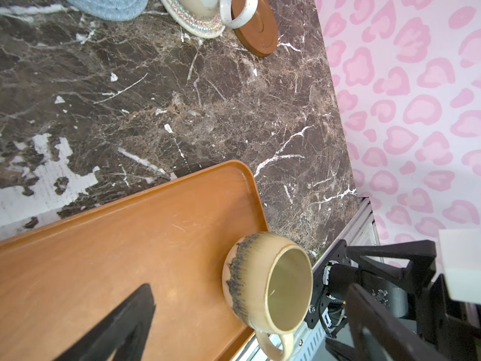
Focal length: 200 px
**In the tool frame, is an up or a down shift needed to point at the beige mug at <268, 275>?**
down

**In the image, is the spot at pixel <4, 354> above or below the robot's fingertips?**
below

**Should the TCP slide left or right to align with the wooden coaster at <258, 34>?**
right

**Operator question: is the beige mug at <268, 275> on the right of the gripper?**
yes

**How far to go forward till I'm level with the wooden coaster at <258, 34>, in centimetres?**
35.1 cm

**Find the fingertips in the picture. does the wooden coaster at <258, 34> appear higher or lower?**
higher

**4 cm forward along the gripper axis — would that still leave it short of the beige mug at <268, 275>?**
yes

